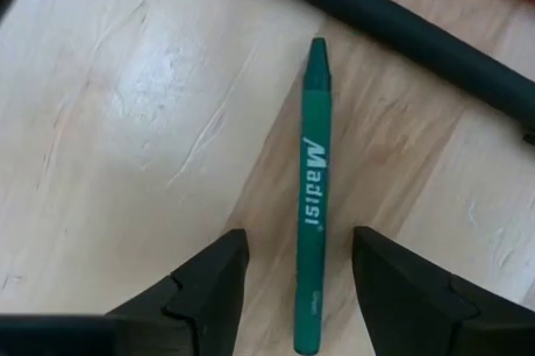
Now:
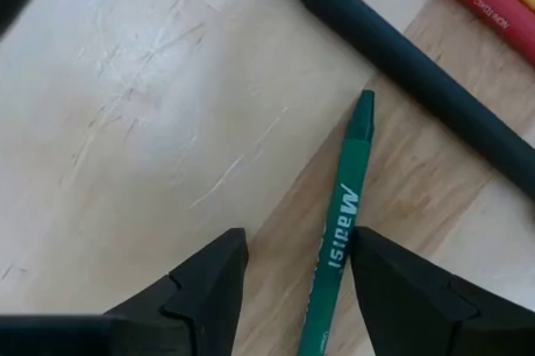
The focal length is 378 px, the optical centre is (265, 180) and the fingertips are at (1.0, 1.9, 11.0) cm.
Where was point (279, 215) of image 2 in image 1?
[254, 183]
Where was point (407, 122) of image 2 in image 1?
[369, 62]
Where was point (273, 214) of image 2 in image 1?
[248, 183]
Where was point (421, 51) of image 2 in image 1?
out of view
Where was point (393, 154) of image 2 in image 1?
[360, 97]
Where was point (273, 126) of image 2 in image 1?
[232, 92]
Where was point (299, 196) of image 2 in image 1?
[270, 158]
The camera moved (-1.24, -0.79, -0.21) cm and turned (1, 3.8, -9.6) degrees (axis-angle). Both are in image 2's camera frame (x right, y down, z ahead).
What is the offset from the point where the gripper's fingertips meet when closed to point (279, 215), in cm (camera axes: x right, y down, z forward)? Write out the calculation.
Same point in image 1: (254, 183)
Lens distortion: small
Corrected for the turn = (254, 183) rotated by (-1, -3.8, 9.6) degrees = (228, 186)
Shift in x = 228 - 279 = -51 px
Pixels from centre = 228 - 265 = -37 px
Depth = (focal length * move right - pixels from centre * move ahead) / shift = (378 * (-1.24) - (-37) * (-0.21)) / (-51) = (-468.72 - 7.77) / (-51) = -476.49 / (-51) = 9.3 cm
Right of the camera = (x - centre x) * depth / focal length = (279 - 265) * 9.3 / 378 = 0.3 cm
Down from the camera = (y - centre y) * depth / focal length = (215 - 180) * 9.3 / 378 = 0.9 cm
Offset = (right, down, depth) - fingertips = (0.3, 0.9, 9.3) - (1.0, 1.9, 11.0) = (-0.7, -1.0, -1.7) cm
Between the fingers? maybe
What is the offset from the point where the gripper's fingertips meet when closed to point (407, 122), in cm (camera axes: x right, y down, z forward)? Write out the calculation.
Same point in image 1: (369, 62)
Lens distortion: small
Corrected for the turn = (369, 62) rotated by (-1, -3.8, 9.6) degrees = (359, 88)
Shift in x = 359 - 407 = -48 px
Pixels from centre = 359 - 265 = 94 px
Depth = (focal length * move right - pixels from centre * move ahead) / shift = (378 * (-1.24) - 94 * (-0.21)) / (-48) = (-468.72 - (-19.74)) / (-48) = -448.98 / (-48) = 9.4 cm
Right of the camera = (x - centre x) * depth / focal length = (407 - 265) * 9.4 / 378 = 3.5 cm
Down from the camera = (y - centre y) * depth / focal length = (122 - 180) * 9.4 / 378 = -1.4 cm
Offset = (right, down, depth) - fingertips = (3.5, -1.4, 9.4) - (1.0, 1.9, 11.0) = (2.5, -3.3, -1.6) cm
Between the fingers? no
